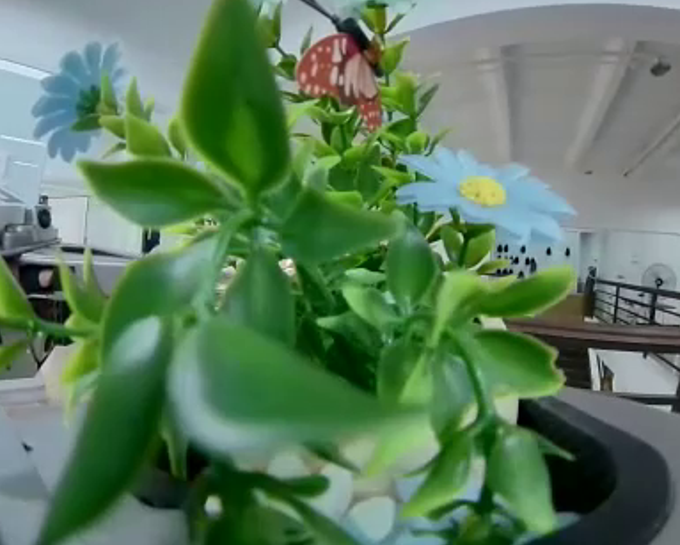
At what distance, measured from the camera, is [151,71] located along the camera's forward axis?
185.7 cm

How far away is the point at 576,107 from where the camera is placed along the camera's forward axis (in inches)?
103.94

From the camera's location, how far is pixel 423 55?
1.000 meters

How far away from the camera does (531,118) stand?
10.728 ft

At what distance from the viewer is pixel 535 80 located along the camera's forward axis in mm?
2464

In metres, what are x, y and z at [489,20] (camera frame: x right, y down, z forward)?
(0.563, -0.990, 0.700)

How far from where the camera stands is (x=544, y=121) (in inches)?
127.26

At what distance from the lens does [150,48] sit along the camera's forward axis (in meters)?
1.771

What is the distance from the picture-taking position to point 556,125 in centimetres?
321.1

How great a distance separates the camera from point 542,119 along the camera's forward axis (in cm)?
321.9
